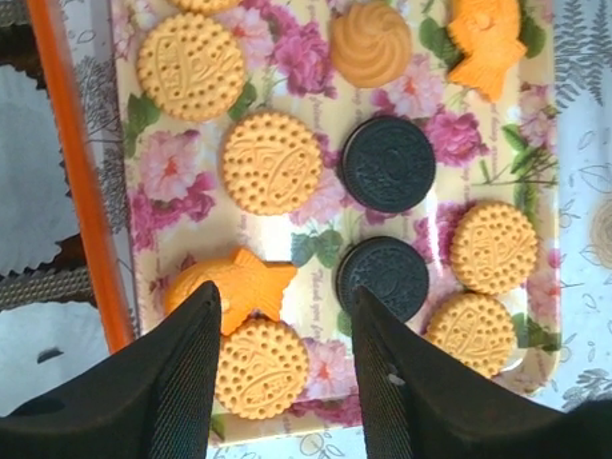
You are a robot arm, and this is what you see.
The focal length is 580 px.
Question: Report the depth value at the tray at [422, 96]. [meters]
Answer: 0.289 meters

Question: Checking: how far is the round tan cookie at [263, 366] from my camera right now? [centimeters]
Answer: 27.4 centimeters

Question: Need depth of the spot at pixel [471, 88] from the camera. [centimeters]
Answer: 29.5 centimeters

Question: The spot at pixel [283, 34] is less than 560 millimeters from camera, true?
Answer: yes

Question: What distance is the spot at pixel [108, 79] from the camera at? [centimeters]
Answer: 26.0 centimeters

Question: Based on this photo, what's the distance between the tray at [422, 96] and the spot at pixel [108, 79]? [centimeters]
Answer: 15.2 centimeters

